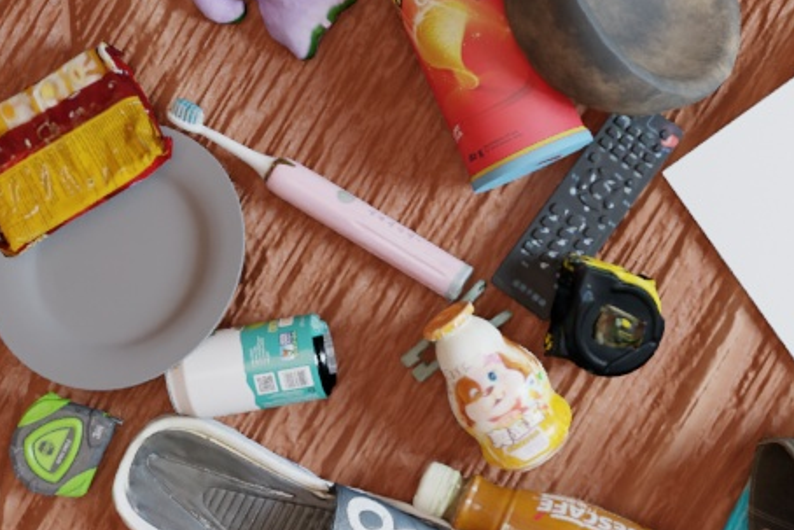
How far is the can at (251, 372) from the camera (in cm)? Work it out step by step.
Edge pixels: (166, 385), (335, 354)
Real size ≈ 10.9 cm
Apparent size = √((335 − 166)² + (385 − 354)²) = 172 px
Focal length ≈ 1600 px
Distance from the camera = focal length × real size / apparent size = 1600 × 10.9 / 172 = 101.4 cm
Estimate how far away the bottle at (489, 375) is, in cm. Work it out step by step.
Edge pixels: (442, 310), (544, 462)
Real size ≈ 11.4 cm
Apparent size = √((544 − 442)² + (462 − 310)²) = 183 px
Distance from the camera = focal length × real size / apparent size = 1600 × 11.4 / 183 = 99.7 cm
